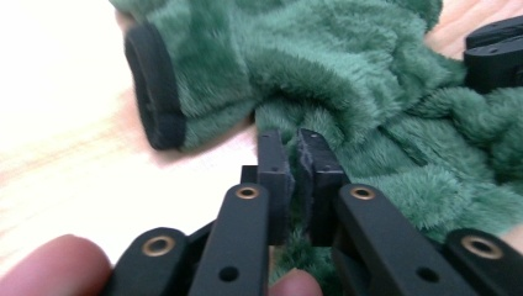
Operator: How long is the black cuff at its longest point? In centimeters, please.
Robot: 4.7 cm
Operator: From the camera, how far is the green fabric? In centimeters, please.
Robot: 11.5 cm
